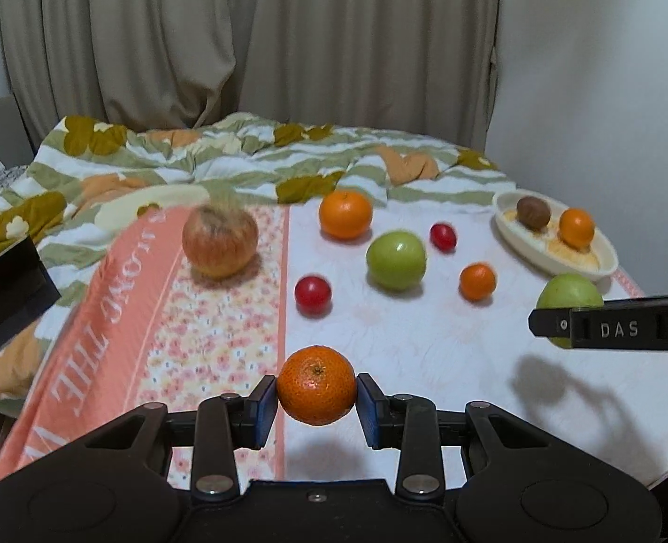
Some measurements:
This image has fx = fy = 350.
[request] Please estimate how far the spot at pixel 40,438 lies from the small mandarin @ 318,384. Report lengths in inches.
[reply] 7.2
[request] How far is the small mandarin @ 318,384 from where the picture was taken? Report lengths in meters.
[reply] 0.127
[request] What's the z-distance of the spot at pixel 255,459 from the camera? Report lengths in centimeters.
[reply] 18.9
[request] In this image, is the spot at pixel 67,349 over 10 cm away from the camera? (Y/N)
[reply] Y.
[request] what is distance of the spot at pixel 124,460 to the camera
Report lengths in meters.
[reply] 0.059
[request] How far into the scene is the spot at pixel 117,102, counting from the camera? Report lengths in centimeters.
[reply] 110.0
